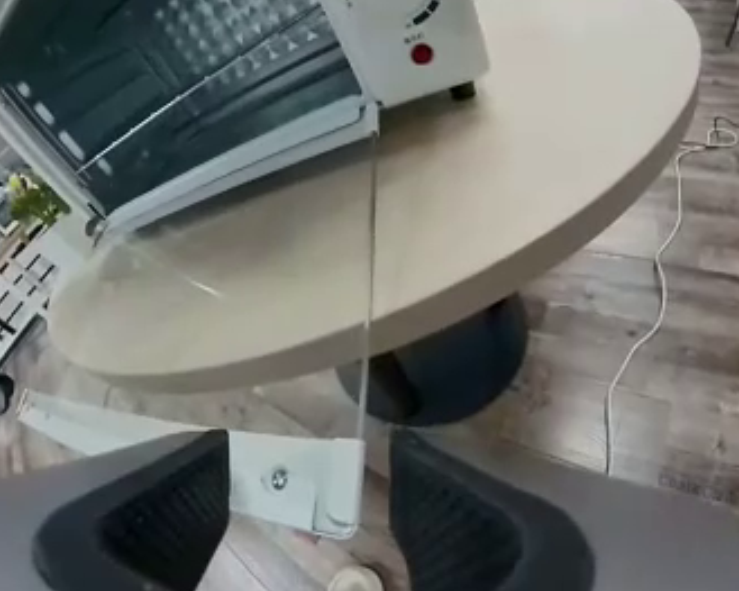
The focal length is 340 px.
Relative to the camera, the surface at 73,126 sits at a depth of 259 millimeters.
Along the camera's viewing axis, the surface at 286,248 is 182 millimeters out.
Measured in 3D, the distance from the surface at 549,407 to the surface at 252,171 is 825 millimeters.
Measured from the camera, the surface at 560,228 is 127 millimeters away.
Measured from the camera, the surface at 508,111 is 187 millimeters away.
